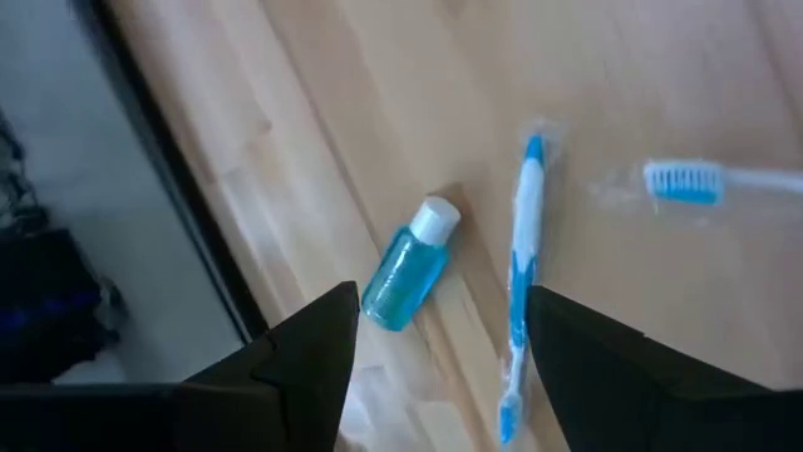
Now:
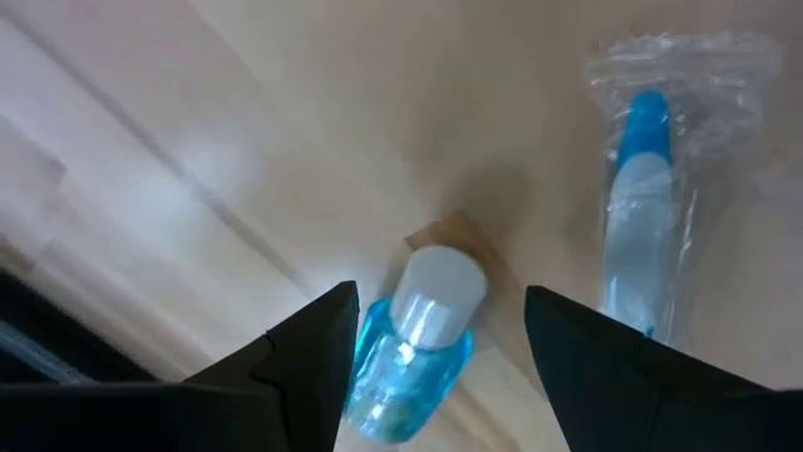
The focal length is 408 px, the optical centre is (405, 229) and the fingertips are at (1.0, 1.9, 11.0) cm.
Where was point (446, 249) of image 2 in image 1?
[443, 197]
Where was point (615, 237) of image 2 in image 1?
[519, 208]
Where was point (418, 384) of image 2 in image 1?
[410, 275]
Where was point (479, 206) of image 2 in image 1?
[465, 180]
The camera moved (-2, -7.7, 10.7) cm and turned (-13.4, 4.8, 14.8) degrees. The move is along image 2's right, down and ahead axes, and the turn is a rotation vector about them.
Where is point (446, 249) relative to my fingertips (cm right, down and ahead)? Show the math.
Same point in image 1: (443, 197)
Lens distortion: small
Without the rotation = (443, 197) rotated by (13.4, -4.8, -14.8) degrees = (387, 94)
Parallax in y = 94 - 249 = -155 px
Pixels from centre = 94 - 229 = -135 px
Depth = (focal length * move down - pixels from centre * move ahead) / parallax = (408 * (-7.7) - (-135) * 10.7) / (-155) = (-3141.6 - (-1444.5)) / (-155) = -1697.1 / (-155) = 10.9 cm
Right of the camera = (x - centre x) * depth / focal length = (446 - 405) * 10.9 / 408 = 1.1 cm
Down from the camera = (y - centre y) * depth / focal length = (249 - 229) * 10.9 / 408 = 0.5 cm
From the fingertips = (right, down, depth) - fingertips = (1.1, 0.5, 10.9) - (1.0, 1.9, 11.0) = (0.1, -1.4, -0.1) cm
Between the fingers? maybe
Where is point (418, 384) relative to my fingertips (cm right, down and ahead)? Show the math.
Same point in image 1: (410, 275)
Lens distortion: small
Without the rotation = (410, 275) rotated by (13.4, -4.8, -14.8) degrees = (375, 182)
Parallax in y = 182 - 384 = -202 px
Pixels from centre = 182 - 229 = -47 px
Depth = (focal length * move down - pixels from centre * move ahead) / parallax = (408 * (-7.7) - (-47) * 10.7) / (-202) = (-3141.6 - (-502.9)) / (-202) = -2638.7 / (-202) = 13.1 cm
Right of the camera = (x - centre x) * depth / focal length = (418 - 405) * 13.1 / 408 = 0.4 cm
Down from the camera = (y - centre y) * depth / focal length = (384 - 229) * 13.1 / 408 = 5.0 cm
From the fingertips = (right, down, depth) - fingertips = (0.4, 5.0, 13.1) - (1.0, 1.9, 11.0) = (-0.6, 3.1, 2.1) cm
Between the fingers? no
